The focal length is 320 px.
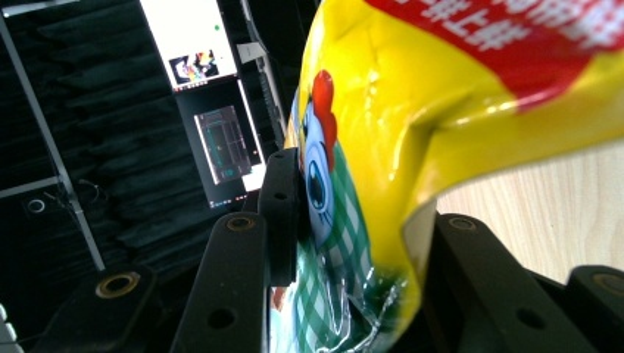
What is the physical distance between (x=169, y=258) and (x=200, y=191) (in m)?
0.551

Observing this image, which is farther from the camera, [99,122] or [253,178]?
[99,122]

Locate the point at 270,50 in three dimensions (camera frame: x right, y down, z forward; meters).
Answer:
(-0.150, -0.455, 1.149)

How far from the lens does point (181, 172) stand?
2290 mm

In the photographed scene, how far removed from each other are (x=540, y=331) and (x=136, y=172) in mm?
2569

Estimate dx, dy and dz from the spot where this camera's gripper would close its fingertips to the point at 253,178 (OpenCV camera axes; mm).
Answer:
(-345, 8, 1743)

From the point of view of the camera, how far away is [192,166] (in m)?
2.286

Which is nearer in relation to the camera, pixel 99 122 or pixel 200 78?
pixel 200 78

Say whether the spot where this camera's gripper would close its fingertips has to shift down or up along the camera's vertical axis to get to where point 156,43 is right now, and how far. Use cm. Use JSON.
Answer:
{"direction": "up", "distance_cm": 71.3}

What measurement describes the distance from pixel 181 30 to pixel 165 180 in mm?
1070

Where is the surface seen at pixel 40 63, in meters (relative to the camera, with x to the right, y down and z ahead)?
(-1.858, -0.775, 2.172)

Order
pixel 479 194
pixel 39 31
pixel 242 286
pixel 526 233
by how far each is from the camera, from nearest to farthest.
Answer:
pixel 242 286 → pixel 526 233 → pixel 479 194 → pixel 39 31

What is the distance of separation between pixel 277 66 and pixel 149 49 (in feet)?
4.809

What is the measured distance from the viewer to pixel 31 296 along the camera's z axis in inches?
88.72

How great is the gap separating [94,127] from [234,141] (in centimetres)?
116.2

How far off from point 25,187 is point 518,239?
2.842 meters

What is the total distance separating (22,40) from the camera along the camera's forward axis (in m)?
2.156

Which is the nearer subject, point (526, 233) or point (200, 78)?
point (526, 233)

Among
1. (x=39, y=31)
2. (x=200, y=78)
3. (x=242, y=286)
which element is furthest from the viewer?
(x=39, y=31)

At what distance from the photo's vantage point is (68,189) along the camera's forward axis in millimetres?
2193

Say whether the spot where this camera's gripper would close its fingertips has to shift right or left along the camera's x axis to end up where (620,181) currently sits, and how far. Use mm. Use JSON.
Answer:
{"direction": "right", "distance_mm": 183}

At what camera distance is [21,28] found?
2151mm

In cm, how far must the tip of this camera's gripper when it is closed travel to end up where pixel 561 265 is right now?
25.8

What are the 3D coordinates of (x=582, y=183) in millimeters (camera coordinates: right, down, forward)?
(191, 4, 224)

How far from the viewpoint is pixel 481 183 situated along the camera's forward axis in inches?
13.22

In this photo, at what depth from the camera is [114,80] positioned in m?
2.199

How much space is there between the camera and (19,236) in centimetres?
219.6
